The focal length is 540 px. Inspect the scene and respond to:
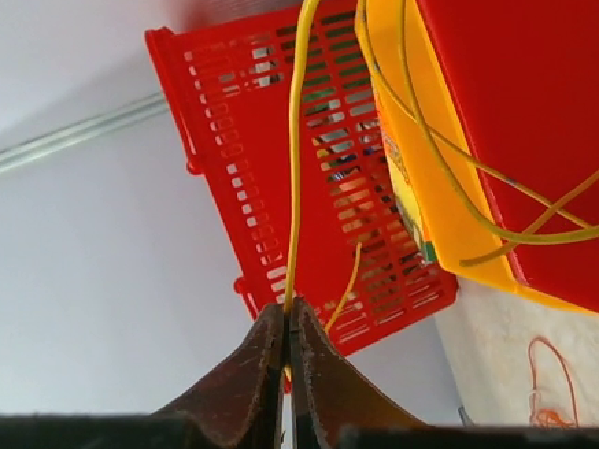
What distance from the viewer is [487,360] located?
2.100 ft

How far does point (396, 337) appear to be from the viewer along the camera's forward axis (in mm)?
1006

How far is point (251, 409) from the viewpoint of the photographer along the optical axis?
0.076 m

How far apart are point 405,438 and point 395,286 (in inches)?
24.31

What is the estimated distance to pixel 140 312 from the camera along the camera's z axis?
1018 mm

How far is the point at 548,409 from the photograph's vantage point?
451 mm

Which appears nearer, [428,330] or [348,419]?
[348,419]

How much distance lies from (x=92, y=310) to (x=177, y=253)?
19.9 centimetres

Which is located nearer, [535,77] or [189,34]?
[535,77]

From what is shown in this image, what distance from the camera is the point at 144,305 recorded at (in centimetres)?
101.7

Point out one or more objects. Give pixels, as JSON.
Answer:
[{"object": "yellow cable", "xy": [295, 111]}]

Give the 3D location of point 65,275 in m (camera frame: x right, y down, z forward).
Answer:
(-0.445, 0.098, 1.016)

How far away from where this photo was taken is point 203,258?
1.008 metres

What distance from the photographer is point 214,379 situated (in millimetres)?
89

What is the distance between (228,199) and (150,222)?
1.516ft

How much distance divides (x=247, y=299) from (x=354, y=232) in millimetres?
144

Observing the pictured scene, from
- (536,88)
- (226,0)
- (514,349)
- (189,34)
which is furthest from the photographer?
(226,0)

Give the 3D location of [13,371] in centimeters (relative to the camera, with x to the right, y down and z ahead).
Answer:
(-55.7, 28.7, 103.3)
